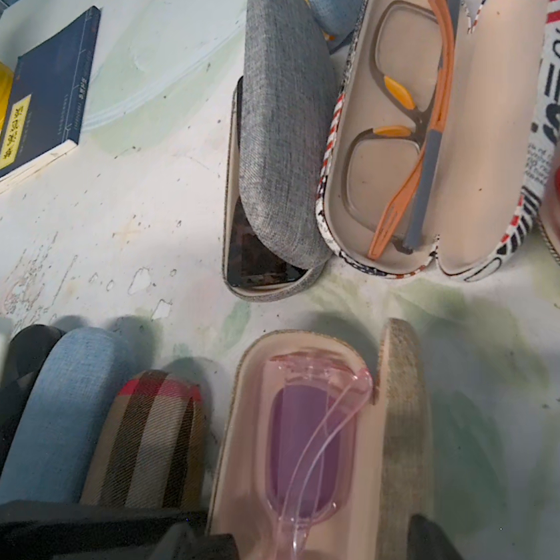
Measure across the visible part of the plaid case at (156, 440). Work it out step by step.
True size ≈ 5.7 cm
Opposite edges: (99, 436), (205, 444)
Size in the image = √((205 − 99)² + (444 − 436)²) = 106 px
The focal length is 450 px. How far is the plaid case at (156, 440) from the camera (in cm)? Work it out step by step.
Distance from the camera = focal length × true size ÷ size in the image = 450 × 5.7 ÷ 106 = 24.2 cm
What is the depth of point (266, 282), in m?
0.235
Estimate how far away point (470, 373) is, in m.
0.191
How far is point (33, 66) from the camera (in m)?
0.541
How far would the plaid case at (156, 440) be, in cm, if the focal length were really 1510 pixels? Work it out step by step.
Distance from the camera = focal length × true size ÷ size in the image = 1510 × 5.7 ÷ 106 = 81.2 cm
